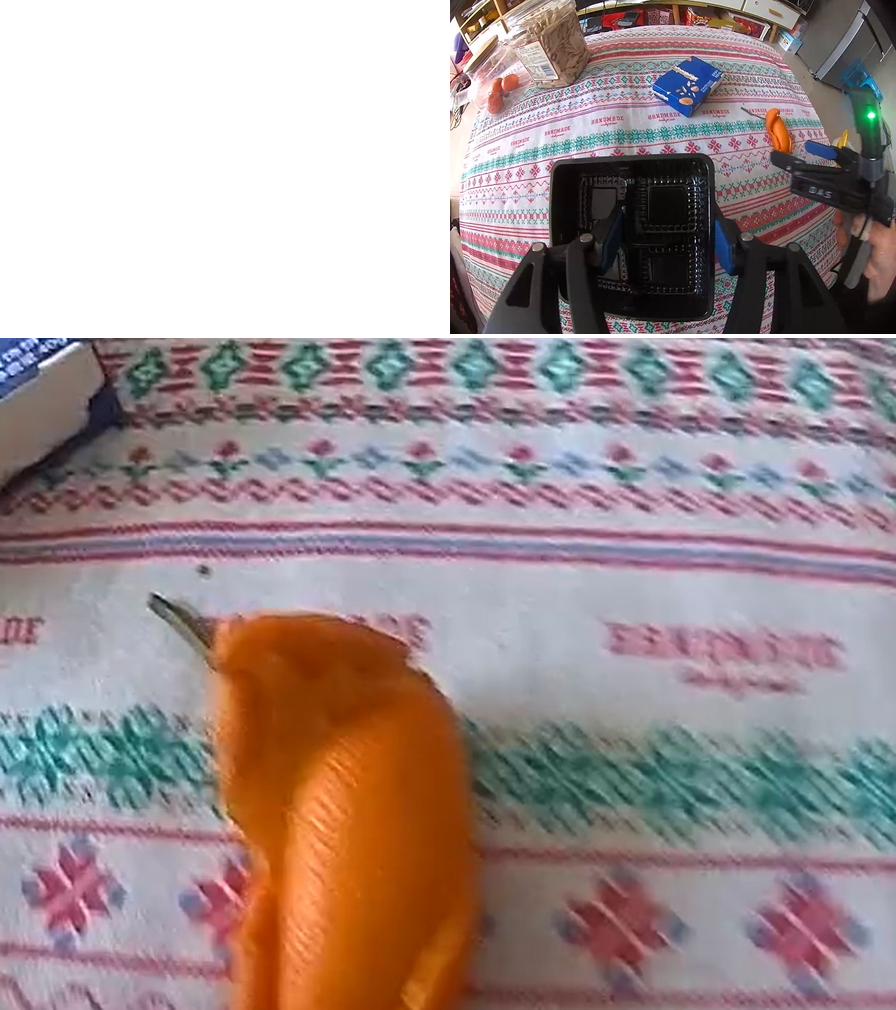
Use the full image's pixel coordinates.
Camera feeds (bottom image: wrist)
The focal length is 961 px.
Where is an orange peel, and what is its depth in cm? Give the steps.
Pixel: (357, 856)
Endpoints: (245, 897), (480, 887)
Size in pixels = √((480 - 245)² + (897 - 887)²) = 235 px
Actual size ≈ 3.2 cm
Distance from the camera = focal length × actual size / size in pixels = 961 × 3.2 / 235 = 13.1 cm
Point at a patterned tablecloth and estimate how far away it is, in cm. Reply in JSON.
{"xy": [724, 482], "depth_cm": 16.5}
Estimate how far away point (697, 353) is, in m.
0.179
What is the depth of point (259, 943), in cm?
12.7
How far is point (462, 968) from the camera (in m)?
0.123
